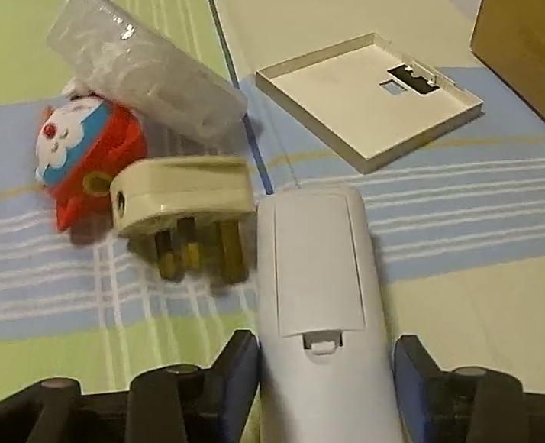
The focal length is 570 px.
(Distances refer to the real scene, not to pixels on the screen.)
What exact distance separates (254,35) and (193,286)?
0.184 m

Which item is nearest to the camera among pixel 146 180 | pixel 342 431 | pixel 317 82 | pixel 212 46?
pixel 342 431

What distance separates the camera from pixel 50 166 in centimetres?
20.0

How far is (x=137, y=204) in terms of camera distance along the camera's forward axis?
0.599 feet

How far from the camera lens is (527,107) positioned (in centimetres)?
29.2

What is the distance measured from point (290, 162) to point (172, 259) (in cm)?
7.6

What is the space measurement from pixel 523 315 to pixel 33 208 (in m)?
0.201

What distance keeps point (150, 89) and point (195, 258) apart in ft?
0.217

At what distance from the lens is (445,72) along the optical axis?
31.1 centimetres

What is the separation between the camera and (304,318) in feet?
0.507

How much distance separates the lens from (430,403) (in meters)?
0.100

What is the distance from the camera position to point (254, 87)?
29.2cm

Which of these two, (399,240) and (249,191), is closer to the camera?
(249,191)

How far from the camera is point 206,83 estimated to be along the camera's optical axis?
23.1 centimetres

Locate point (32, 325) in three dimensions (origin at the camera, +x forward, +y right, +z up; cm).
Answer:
(18.8, -8.6, -3.7)

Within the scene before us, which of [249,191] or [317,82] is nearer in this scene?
[249,191]

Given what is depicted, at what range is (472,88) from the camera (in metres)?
0.301

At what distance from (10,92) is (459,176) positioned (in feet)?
0.773

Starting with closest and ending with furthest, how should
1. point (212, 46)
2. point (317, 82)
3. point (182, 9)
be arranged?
point (317, 82) → point (212, 46) → point (182, 9)

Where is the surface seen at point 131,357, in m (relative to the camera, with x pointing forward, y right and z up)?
(0.183, -0.048, -0.045)

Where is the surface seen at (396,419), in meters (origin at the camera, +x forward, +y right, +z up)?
(0.137, 0.031, -0.051)

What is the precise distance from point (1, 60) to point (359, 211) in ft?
0.794

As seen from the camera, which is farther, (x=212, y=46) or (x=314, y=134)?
(x=212, y=46)
